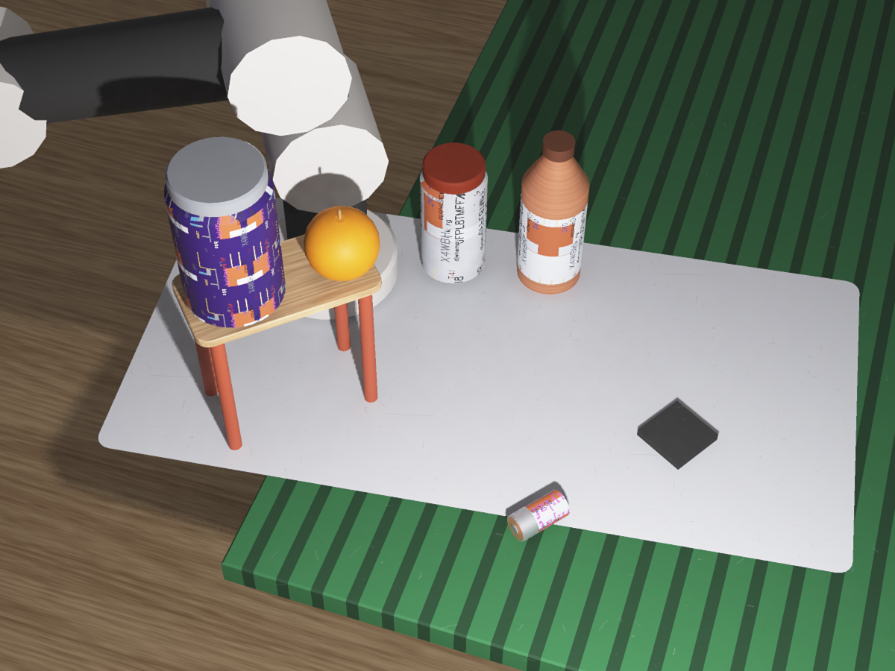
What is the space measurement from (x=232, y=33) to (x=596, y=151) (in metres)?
0.521

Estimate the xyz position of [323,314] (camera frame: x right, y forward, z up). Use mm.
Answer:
(-122, 1432, 21)

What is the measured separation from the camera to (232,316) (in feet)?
3.958

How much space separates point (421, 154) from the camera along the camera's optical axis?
2603 millimetres

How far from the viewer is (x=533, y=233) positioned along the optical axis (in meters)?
1.409

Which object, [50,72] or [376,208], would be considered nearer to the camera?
[50,72]

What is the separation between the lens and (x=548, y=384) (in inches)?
54.73

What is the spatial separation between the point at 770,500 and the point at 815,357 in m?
0.180

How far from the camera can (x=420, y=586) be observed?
1246 mm

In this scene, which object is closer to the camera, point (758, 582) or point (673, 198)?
point (758, 582)

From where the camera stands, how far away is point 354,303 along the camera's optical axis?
1428 millimetres

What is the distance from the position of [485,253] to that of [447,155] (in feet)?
0.417

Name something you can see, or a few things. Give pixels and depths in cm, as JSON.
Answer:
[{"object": "tile", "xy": [677, 435], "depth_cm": 134.2}]

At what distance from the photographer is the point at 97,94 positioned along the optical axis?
1278 mm

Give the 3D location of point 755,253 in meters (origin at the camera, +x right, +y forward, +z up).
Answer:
(0.319, 1.504, 0.085)

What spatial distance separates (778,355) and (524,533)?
1.100 ft

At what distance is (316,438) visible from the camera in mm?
1348

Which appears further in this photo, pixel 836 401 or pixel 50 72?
pixel 836 401
